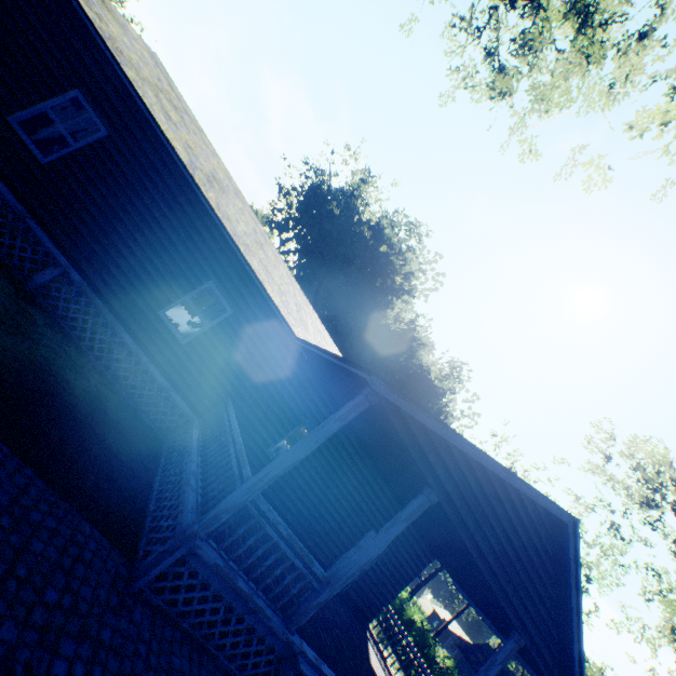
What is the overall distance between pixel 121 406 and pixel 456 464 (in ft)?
25.8

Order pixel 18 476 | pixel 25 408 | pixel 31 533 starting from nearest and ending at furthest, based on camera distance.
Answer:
1. pixel 31 533
2. pixel 18 476
3. pixel 25 408

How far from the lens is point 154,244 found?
8763 mm

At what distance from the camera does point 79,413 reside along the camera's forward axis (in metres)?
6.56

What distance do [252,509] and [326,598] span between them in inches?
89.8

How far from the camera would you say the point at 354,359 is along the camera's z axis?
4193 cm

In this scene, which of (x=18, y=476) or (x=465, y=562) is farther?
(x=465, y=562)

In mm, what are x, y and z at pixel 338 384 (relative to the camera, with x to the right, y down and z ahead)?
(8, 1126, 8282)

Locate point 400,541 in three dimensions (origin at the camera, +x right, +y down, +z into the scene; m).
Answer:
(2.29, 7.54, 12.76)

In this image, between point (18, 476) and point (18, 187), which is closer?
point (18, 476)

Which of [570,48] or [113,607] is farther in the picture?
[570,48]

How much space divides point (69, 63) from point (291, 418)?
10.2 m

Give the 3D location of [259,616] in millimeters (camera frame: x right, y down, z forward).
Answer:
(-1287, 4557, 5631)

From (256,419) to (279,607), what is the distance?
487cm

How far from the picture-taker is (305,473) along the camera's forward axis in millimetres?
11032

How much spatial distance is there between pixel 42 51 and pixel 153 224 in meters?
4.01

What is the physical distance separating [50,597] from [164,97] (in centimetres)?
1123

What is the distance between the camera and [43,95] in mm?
7650

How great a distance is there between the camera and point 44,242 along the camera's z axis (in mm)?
7868

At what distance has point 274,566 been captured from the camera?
7609 millimetres

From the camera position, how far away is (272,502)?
35.3 ft

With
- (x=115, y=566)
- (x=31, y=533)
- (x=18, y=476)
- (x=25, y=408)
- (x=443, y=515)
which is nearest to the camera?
(x=31, y=533)

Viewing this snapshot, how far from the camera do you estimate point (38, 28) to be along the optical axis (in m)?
7.49
